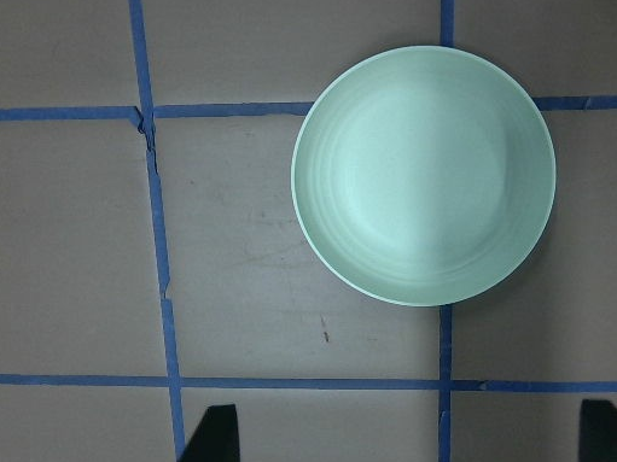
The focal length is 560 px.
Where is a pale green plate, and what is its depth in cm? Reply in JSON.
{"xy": [424, 161], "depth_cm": 44.4}
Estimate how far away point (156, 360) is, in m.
0.501
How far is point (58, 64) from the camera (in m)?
0.448
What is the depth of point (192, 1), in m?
0.432
